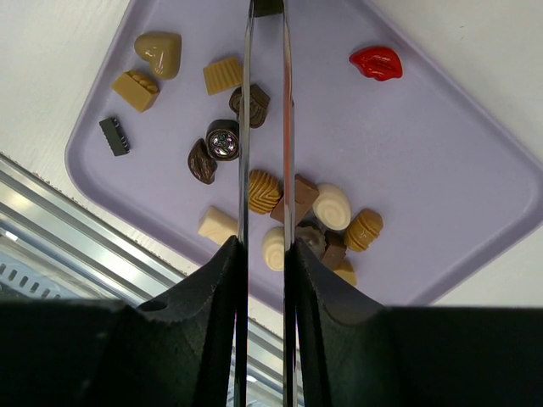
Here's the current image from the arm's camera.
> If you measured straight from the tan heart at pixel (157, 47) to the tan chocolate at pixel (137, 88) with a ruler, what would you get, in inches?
1.1
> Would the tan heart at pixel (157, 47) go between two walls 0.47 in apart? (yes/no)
No.
